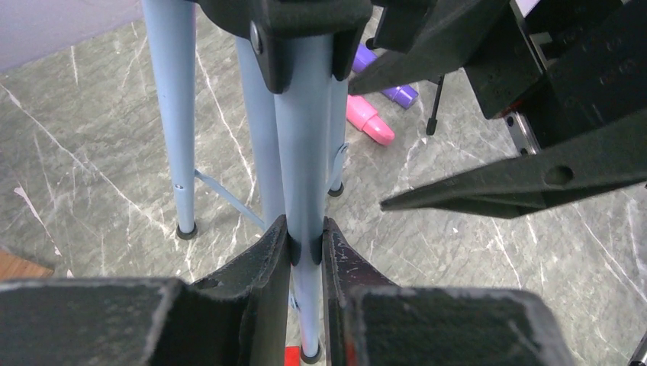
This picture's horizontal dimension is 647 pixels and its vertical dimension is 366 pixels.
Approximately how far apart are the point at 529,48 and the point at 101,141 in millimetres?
416

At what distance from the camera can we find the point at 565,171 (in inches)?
4.97

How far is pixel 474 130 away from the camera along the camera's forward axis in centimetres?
44.5

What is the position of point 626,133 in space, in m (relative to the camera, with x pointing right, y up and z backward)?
(0.102, 0.018, -0.110)

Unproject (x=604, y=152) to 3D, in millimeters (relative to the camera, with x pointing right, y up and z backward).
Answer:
(99, 12, -115)

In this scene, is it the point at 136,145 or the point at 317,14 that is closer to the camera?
the point at 317,14

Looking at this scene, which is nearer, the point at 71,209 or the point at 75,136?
the point at 71,209

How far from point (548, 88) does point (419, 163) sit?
25.3cm

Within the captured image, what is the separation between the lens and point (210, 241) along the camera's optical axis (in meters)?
0.343

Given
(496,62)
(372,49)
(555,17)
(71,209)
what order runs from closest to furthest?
(555,17) < (496,62) < (71,209) < (372,49)

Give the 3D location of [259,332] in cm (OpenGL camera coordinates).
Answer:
(-1.2, -2.8, -6.3)

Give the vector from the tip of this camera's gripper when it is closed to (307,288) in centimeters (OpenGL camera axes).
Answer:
(-0.1, -3.0, -0.3)

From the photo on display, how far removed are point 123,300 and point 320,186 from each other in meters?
0.072

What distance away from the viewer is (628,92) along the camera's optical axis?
0.122 m

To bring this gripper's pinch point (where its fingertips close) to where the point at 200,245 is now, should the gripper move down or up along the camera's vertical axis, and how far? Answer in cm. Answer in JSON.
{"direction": "down", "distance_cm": 4.5}

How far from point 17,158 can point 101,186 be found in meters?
0.100

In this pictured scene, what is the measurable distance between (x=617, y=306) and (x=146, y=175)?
0.546m

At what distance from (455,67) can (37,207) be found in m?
0.411

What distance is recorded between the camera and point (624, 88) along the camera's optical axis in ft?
0.404

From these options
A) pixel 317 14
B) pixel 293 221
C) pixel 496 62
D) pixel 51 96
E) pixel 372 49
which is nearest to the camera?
pixel 317 14

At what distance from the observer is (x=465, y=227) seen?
1.255 feet

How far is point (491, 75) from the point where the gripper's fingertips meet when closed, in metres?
0.132

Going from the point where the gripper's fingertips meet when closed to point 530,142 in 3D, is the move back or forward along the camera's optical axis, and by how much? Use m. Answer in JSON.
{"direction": "forward", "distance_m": 0.026}

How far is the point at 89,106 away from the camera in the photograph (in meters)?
0.393

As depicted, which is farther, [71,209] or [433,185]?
[71,209]

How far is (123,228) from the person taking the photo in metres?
0.338

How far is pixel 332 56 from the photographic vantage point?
0.074m
